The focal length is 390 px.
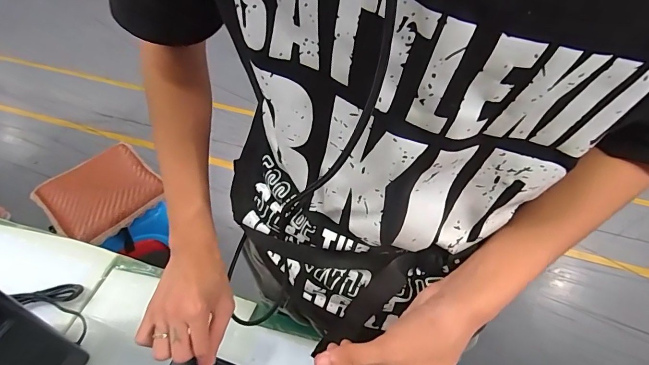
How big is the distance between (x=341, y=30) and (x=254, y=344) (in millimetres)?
561

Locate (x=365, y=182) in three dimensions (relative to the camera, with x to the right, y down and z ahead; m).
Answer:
(0.032, 0.000, 0.301)

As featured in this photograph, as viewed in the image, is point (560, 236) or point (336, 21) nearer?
point (336, 21)

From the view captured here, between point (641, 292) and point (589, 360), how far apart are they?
1.431ft

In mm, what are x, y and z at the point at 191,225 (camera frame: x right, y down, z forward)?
(-150, 49, 435)

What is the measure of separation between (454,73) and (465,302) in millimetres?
181

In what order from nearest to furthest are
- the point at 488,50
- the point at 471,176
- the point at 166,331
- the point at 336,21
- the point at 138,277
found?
the point at 488,50
the point at 336,21
the point at 471,176
the point at 166,331
the point at 138,277

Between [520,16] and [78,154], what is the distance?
2.424 metres

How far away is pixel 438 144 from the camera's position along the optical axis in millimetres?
247

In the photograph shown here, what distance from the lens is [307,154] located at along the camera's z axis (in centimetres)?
30.7

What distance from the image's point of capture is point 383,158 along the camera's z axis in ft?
0.878

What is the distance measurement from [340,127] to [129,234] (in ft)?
3.301

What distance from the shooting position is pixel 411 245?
0.327 metres

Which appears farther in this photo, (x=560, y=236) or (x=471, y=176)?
(x=560, y=236)

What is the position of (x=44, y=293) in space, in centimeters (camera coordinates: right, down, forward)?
(-49.3, 19.5, 67.8)

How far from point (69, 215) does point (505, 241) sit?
1.114 meters

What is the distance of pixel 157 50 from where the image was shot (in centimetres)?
40.8

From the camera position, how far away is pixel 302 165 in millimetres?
313

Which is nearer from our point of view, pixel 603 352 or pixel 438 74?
pixel 438 74

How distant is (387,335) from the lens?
0.304 meters

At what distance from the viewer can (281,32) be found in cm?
24.6

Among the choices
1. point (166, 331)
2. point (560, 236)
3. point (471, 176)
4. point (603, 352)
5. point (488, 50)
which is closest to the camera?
point (488, 50)

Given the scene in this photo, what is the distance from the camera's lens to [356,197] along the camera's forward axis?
1.033ft
